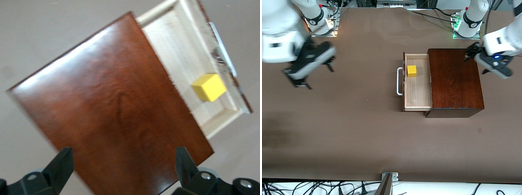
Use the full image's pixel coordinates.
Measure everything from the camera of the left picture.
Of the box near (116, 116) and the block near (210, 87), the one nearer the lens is the box.
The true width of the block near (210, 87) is 2.6 in.
